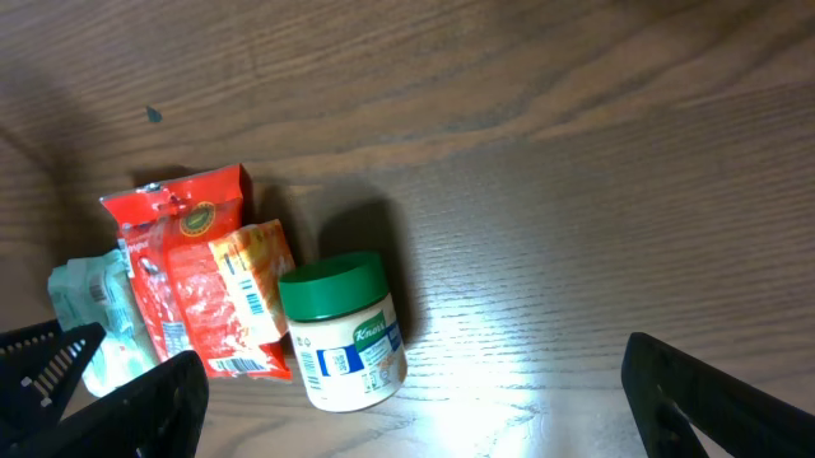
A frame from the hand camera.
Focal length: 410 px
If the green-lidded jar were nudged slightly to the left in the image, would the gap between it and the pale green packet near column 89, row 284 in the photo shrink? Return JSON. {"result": "yes"}
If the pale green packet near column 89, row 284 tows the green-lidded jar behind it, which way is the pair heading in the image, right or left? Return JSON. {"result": "left"}
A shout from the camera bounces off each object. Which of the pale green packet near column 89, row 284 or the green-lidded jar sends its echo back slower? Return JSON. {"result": "the pale green packet"}
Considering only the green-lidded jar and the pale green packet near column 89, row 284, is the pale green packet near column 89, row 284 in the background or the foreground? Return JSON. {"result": "the background"}
